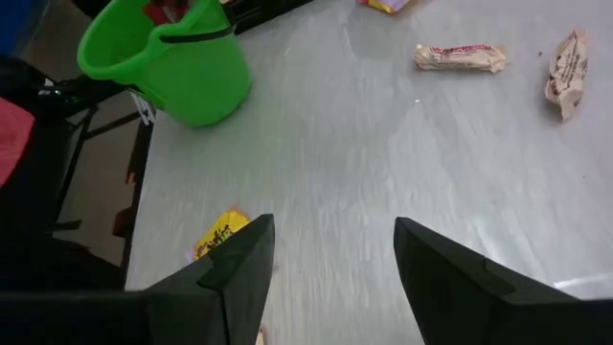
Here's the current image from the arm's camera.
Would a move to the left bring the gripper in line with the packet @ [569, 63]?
no
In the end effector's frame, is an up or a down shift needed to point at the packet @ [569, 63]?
up
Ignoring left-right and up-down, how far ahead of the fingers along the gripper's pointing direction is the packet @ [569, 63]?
17.0 centimeters
